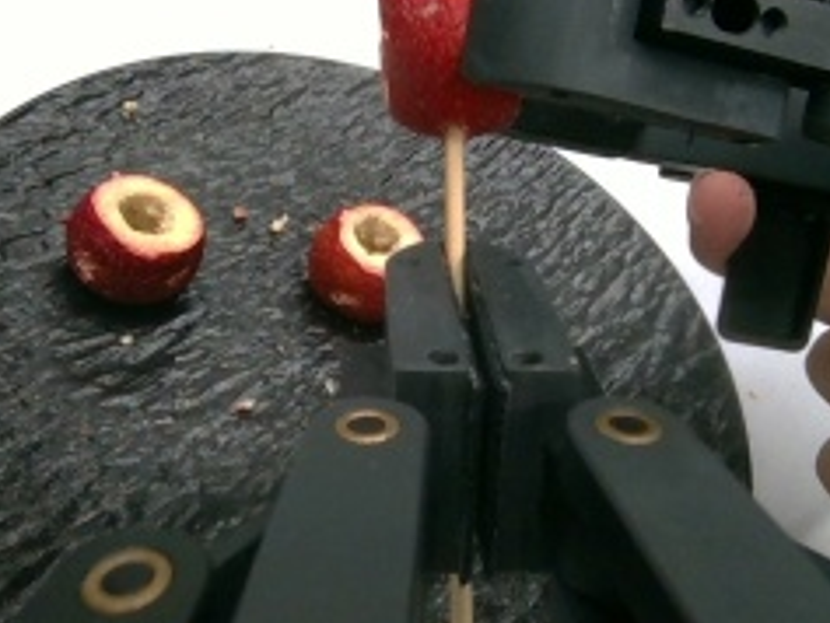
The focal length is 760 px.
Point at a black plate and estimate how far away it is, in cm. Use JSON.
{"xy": [50, 432], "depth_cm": 15.2}
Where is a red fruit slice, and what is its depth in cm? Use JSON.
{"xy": [134, 225], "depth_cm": 18.1}
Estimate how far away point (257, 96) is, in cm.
23.9
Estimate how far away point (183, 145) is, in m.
0.220
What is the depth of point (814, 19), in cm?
8.9
